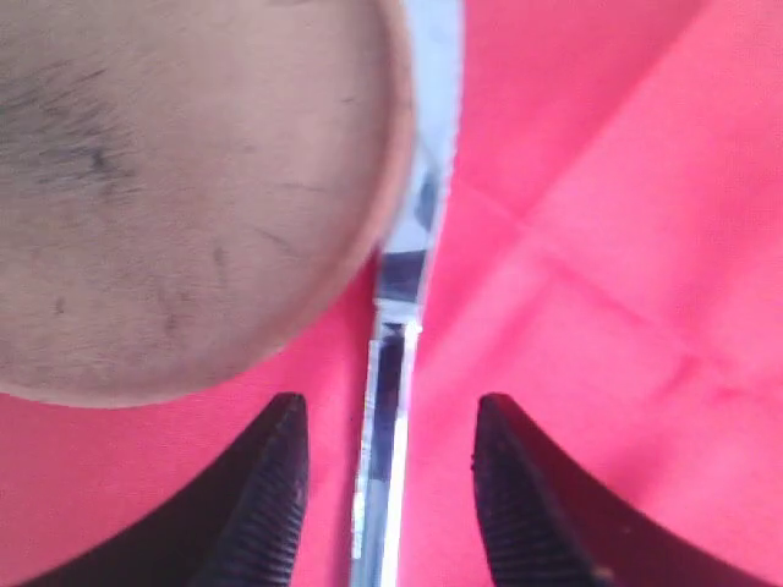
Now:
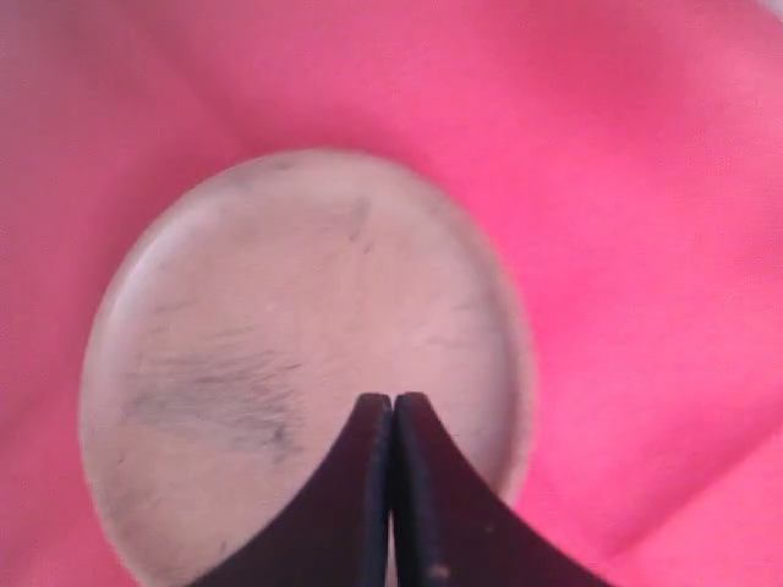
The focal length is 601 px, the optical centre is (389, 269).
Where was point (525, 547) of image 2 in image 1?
on the gripper
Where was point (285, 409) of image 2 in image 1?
[98, 130]
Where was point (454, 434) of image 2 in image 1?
[318, 110]
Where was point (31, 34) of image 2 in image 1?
out of view
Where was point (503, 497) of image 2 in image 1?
[385, 158]
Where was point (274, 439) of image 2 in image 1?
[93, 169]
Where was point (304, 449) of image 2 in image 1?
[136, 173]
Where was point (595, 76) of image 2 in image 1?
out of view
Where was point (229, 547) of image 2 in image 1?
[65, 309]
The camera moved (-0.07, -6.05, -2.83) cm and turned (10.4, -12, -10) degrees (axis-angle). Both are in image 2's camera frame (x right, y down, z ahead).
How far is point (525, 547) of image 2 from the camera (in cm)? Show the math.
Match in image 1: it moves with the camera, so can't triangulate
Depth ≈ 6.8 cm
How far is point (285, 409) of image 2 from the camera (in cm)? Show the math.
Match in image 1: (98, 130)
Lens distortion: small
With the camera's turn undone = (98, 130) rotated by (-10.4, 12, 10) degrees = (263, 214)
Parallax in y = 214 − 409 = -195 px
Pixels from centre = 214 − 269 = -55 px
Depth = (focal length × move down − pixels from centre × move ahead) / parallax = (601 × (-6.05) − (-55) × (-2.83)) / (-195) = (-3636.05 − 155.65) / (-195) = -3791.7 / (-195) = 19.4 cm
